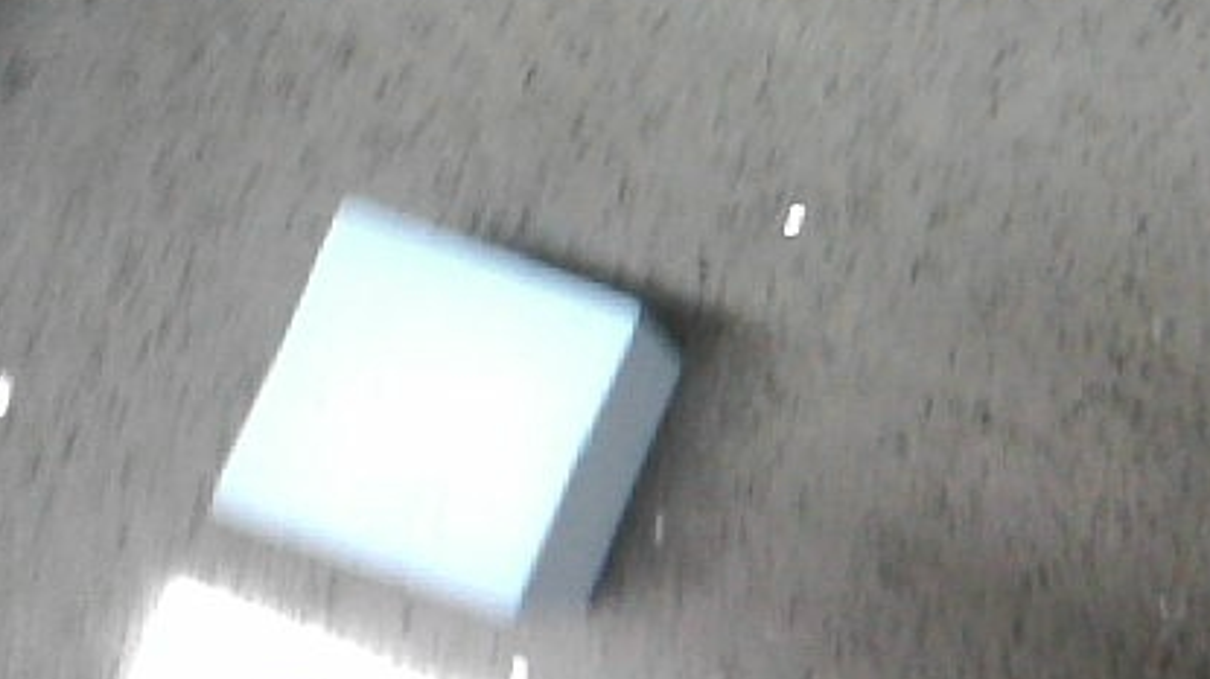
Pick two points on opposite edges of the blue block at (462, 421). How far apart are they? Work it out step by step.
Actual size ≈ 7.5 cm
Edge pixels: (278, 355), (634, 484)
Size in pixels = √((634 − 278)² + (484 − 355)²) = 379 px
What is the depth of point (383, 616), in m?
0.306
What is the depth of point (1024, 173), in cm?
31.3
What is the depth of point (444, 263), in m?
0.255
